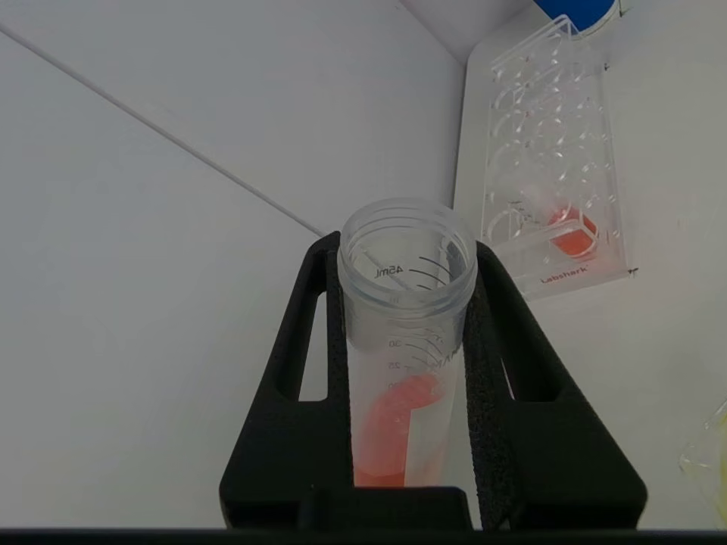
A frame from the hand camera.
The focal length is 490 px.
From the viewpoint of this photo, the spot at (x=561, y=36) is 460 millimetres away.
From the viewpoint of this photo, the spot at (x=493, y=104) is 473 millimetres away.
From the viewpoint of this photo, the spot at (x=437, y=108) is 621 millimetres away.
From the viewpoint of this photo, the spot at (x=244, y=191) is 386 millimetres away.
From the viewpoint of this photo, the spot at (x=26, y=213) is 279 millimetres away.
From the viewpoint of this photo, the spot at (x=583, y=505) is 62 millimetres away.
